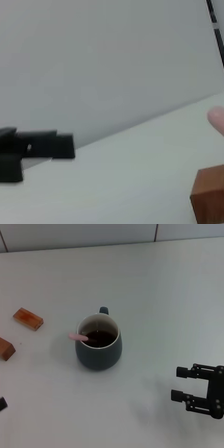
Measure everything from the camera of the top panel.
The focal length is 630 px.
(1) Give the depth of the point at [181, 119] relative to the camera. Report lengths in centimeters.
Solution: Around 89.3 centimeters.
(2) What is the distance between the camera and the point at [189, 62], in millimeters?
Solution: Looks like 975 millimeters.
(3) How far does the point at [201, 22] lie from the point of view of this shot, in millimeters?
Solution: 973 millimeters, roughly.
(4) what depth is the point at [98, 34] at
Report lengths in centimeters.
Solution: I'd estimate 92.8 centimeters.
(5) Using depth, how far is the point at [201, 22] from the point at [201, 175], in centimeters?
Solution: My estimate is 47.8 centimeters.
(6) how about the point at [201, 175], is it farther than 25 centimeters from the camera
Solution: yes
